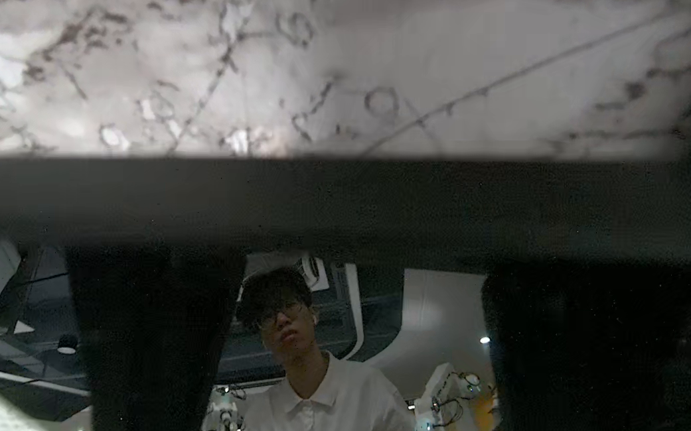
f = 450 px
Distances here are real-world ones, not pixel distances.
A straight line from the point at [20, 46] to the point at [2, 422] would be 221 mm long.
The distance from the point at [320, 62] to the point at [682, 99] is 55 mm.
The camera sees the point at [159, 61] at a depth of 81 mm.
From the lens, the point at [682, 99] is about 66 mm away.
